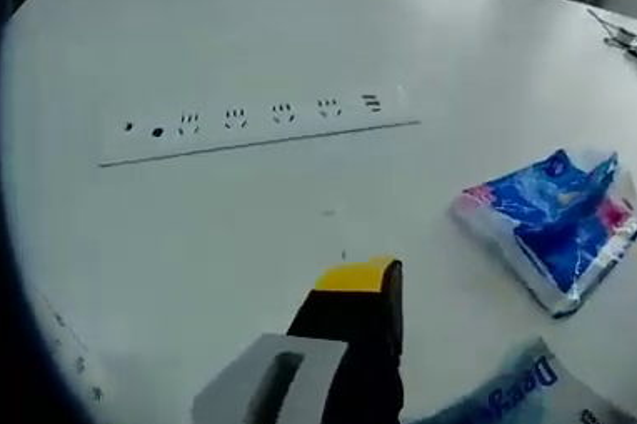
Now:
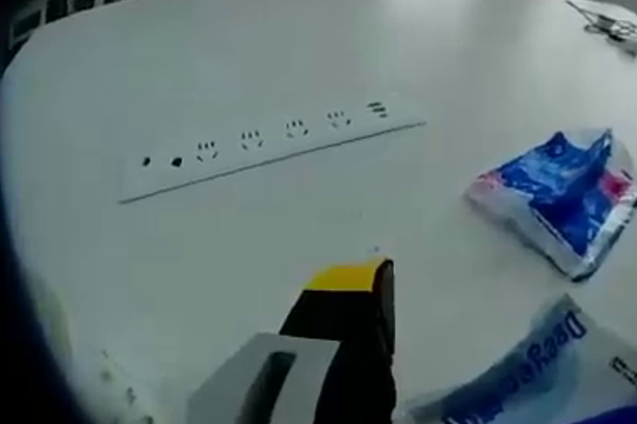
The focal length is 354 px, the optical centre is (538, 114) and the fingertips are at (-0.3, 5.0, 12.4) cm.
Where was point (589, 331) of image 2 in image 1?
[560, 379]
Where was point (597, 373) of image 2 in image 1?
[563, 423]
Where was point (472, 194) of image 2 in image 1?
[457, 209]
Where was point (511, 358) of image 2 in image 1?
[470, 400]
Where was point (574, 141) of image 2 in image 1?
[576, 161]
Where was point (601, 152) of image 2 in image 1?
[603, 177]
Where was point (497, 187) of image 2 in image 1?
[484, 205]
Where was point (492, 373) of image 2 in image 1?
[448, 413]
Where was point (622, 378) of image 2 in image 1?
out of view
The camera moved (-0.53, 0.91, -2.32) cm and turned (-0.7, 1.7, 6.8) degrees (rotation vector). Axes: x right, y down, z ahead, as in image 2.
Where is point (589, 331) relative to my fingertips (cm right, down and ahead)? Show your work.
Same point in image 1: (560, 379)
Lens distortion: too large to triangulate
Depth ≈ 15.9 cm
Right of the camera ≈ 2.7 cm
Down from the camera ≈ 11.4 cm
Offset = (right, down, depth) − fingertips = (2.7, 11.4, 15.9) − (-0.3, 5.0, 12.4) = (3.0, 6.4, 3.5) cm
Would the fingertips close on that exact spot? no
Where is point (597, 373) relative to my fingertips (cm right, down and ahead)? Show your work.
Same point in image 1: (563, 423)
Lens distortion: too large to triangulate
Depth ≈ 14.2 cm
Right of the camera ≈ 3.0 cm
Down from the camera ≈ 13.1 cm
Offset = (right, down, depth) − fingertips = (3.0, 13.1, 14.2) − (-0.3, 5.0, 12.4) = (3.3, 8.1, 1.8) cm
Would the fingertips close on that exact spot? no
